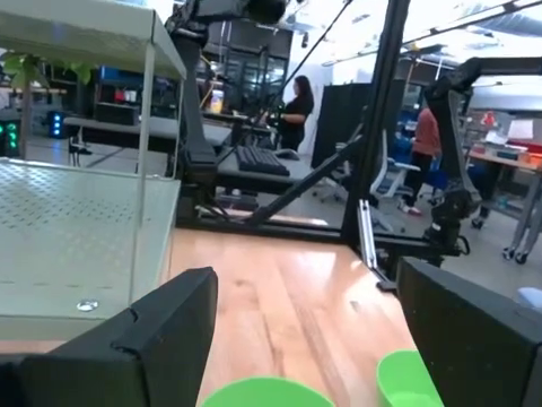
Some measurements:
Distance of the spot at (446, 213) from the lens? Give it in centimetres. 84.0 centimetres
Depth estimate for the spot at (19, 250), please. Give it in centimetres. 21.6 centimetres
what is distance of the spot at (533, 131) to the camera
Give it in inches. 151.5 inches
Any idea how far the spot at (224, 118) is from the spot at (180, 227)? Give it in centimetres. 288.6 centimetres
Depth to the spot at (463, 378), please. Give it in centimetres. 7.5 centimetres
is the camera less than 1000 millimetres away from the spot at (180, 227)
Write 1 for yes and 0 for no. 1
